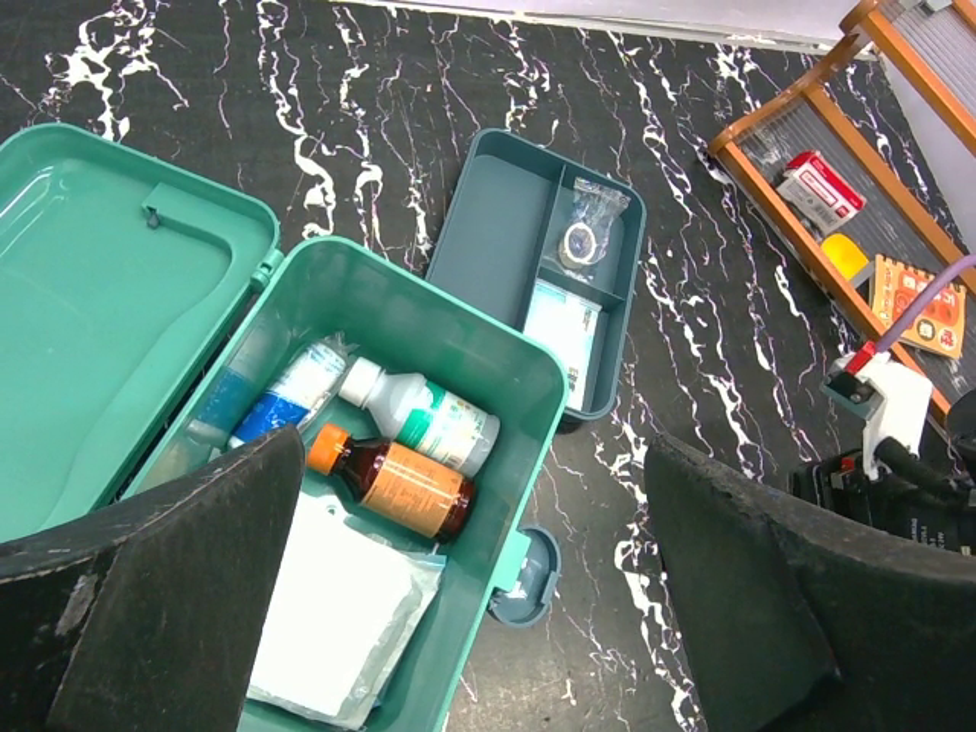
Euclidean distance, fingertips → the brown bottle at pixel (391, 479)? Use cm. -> 20.7 cm
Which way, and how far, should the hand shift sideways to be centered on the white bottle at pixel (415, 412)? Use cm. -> Left by 3.6 cm
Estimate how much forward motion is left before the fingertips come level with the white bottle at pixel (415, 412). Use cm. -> 13.2 cm
